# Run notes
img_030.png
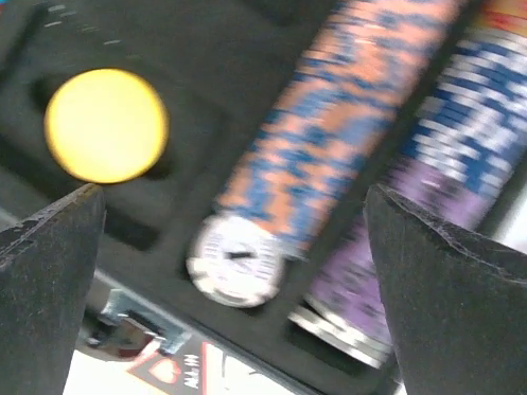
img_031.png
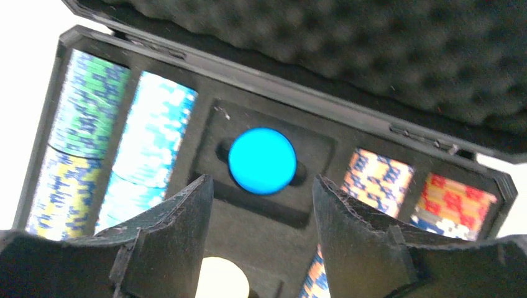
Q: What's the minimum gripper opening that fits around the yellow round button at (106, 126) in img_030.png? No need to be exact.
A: 5 centimeters
